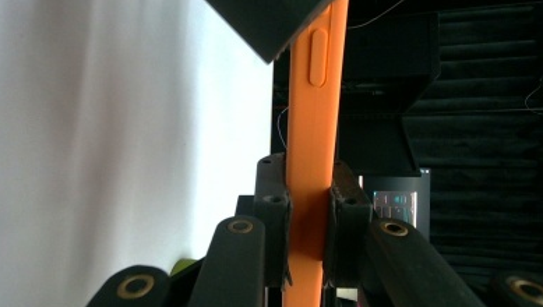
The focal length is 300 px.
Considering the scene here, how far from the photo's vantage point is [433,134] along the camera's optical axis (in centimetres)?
220.9

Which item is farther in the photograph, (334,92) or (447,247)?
(447,247)

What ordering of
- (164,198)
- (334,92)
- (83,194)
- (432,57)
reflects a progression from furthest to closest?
(432,57) → (164,198) → (83,194) → (334,92)

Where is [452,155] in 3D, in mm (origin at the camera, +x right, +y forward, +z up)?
(1307, 2184, -16)

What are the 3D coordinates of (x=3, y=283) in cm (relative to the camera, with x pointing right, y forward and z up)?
(-8.3, 9.2, -4.0)

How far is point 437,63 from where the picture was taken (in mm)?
1369

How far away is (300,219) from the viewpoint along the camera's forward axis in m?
0.084

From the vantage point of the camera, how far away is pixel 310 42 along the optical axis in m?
0.072

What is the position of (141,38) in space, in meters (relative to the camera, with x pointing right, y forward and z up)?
(-0.068, 0.158, 0.060)

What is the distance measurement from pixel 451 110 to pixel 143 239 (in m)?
2.457

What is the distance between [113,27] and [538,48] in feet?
8.968

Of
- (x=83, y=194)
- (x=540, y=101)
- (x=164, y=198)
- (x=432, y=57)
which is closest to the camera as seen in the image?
(x=83, y=194)

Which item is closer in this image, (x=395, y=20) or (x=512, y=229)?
(x=395, y=20)

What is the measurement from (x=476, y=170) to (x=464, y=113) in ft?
1.368

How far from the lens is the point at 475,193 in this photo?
84.94 inches

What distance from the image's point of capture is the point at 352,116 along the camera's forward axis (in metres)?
2.008

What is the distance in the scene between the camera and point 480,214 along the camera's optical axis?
2.155 metres

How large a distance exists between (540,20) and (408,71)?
1416 mm

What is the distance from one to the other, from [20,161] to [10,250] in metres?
0.028

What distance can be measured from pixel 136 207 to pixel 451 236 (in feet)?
8.316

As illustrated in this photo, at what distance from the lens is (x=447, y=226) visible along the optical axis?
2204 mm

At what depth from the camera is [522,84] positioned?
2.064 m

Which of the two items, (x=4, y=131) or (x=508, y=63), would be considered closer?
(x=4, y=131)
